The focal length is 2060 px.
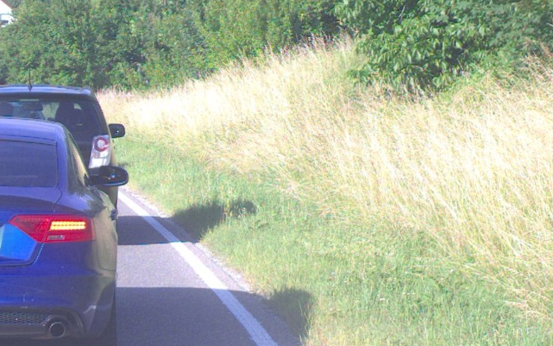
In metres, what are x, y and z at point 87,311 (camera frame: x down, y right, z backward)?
(0.70, -0.97, -10.54)

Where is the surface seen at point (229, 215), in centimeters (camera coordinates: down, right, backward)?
(47, -52, -2307)

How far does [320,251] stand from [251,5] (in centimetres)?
4138

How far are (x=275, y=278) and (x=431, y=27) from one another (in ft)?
63.3

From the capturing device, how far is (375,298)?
1389 centimetres

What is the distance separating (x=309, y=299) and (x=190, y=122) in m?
34.0

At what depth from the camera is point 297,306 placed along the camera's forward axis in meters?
14.8

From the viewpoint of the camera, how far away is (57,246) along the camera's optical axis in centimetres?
1054

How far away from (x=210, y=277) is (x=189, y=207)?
9034 millimetres

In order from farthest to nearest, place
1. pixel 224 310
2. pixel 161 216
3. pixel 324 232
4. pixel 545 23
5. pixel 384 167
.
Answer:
pixel 545 23 → pixel 161 216 → pixel 384 167 → pixel 324 232 → pixel 224 310

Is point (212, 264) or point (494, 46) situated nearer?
point (212, 264)

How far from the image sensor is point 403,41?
3578 cm

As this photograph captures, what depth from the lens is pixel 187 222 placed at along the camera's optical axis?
80.5ft

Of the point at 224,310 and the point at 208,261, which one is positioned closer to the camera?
the point at 224,310

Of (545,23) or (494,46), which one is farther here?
(494,46)

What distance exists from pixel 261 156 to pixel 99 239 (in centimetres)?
2081

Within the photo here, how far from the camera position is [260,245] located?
61.6 ft

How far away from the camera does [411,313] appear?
515 inches

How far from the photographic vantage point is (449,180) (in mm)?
21068

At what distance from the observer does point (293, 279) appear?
16.0 meters

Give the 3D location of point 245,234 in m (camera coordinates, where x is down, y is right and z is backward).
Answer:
(0.60, -0.31, -20.47)

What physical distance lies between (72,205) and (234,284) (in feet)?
20.6

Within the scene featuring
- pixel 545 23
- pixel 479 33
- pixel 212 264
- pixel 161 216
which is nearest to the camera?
pixel 212 264
